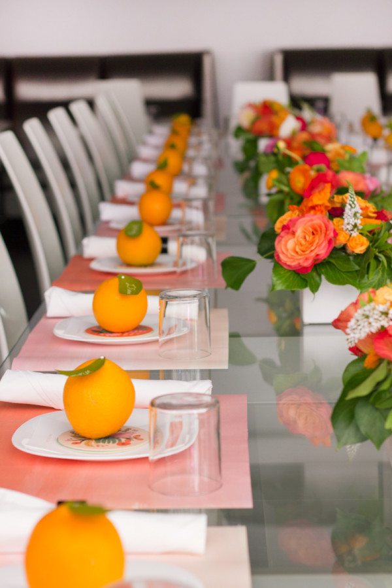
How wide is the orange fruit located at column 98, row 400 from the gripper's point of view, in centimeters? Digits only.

7.9

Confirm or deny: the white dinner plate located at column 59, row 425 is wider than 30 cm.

No.

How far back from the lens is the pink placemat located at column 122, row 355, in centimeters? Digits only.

165.4

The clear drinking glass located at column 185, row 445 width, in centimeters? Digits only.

7.0

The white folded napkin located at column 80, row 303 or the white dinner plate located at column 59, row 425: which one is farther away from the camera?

white folded napkin

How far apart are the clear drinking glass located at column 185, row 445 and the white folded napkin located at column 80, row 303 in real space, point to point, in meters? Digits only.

0.617

